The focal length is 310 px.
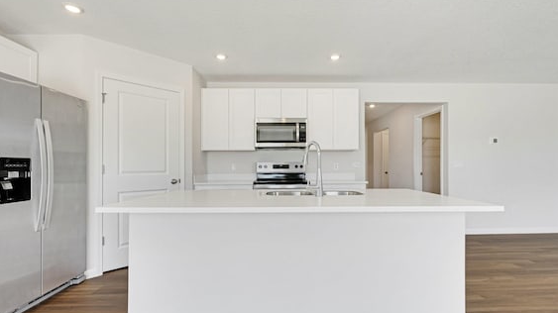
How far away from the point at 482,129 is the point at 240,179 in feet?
11.6

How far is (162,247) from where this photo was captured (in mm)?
1692

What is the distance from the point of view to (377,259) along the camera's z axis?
5.59 feet

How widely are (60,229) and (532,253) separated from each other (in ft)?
15.5

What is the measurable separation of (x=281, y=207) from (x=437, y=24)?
2.19 m

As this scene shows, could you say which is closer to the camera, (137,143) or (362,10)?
(362,10)

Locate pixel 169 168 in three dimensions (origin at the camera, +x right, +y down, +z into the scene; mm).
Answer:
(-1212, 140, 3478)

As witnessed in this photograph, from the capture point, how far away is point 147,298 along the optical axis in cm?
168

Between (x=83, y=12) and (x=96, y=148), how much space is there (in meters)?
1.16

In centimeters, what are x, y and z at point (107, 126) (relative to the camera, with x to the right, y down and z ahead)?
(-165, -29, 303)

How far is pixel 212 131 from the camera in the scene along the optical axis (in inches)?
161

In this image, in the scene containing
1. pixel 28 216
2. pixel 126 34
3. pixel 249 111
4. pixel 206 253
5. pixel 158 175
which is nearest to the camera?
pixel 206 253

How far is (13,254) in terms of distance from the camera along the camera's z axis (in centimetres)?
203

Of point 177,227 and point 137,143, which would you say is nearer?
point 177,227

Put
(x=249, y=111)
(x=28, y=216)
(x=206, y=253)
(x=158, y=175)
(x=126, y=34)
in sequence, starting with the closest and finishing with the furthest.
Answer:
(x=206, y=253) → (x=28, y=216) → (x=126, y=34) → (x=158, y=175) → (x=249, y=111)

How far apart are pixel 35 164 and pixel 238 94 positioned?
93.6 inches

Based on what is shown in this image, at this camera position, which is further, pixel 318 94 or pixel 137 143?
pixel 318 94

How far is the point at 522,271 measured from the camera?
9.44ft

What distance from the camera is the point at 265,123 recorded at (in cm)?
405

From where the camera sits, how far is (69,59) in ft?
9.62

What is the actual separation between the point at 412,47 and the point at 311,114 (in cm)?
145

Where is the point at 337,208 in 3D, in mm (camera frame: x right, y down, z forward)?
(280, 250, 1480)

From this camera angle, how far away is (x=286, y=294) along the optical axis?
1703mm
